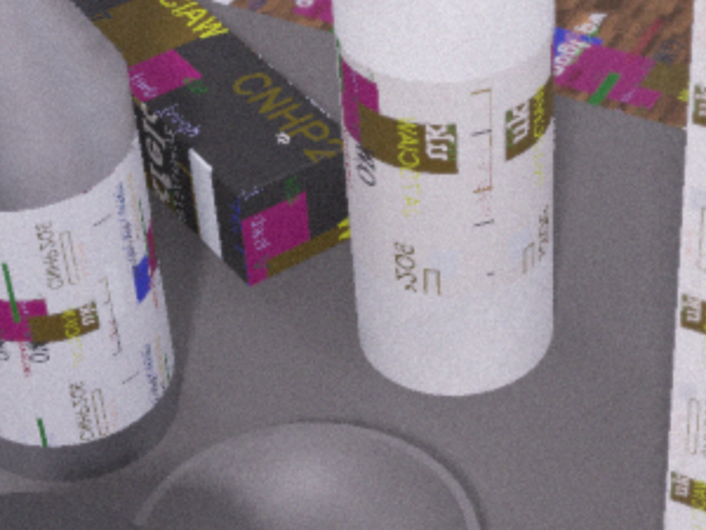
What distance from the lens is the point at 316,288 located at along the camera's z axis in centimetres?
68.0

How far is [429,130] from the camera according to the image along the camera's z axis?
1.888ft

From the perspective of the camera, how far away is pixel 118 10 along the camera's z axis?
738 millimetres

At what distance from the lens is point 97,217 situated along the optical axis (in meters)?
0.57

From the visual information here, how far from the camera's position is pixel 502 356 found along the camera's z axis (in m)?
0.63
